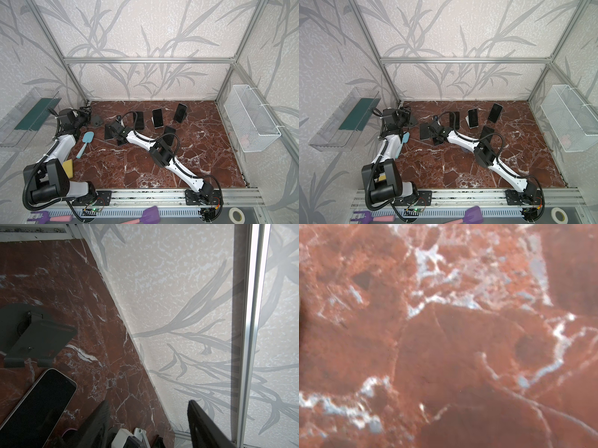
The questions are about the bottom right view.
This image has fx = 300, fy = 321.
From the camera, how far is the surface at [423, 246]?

approx. 13.9 centimeters

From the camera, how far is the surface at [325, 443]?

approx. 10.6 centimeters

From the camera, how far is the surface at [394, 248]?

approx. 13.8 centimeters

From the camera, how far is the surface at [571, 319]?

approx. 13.0 centimeters

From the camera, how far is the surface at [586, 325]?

approx. 12.9 centimeters

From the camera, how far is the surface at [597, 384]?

approx. 12.1 centimeters

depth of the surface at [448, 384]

approx. 11.7 centimeters

